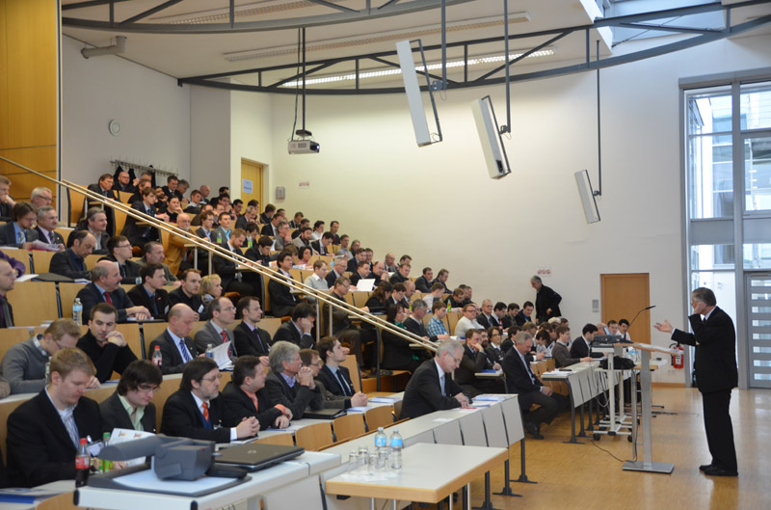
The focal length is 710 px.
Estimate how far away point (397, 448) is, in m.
3.373
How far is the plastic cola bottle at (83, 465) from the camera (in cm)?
221.7
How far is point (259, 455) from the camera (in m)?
2.340
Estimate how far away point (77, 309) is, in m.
5.207
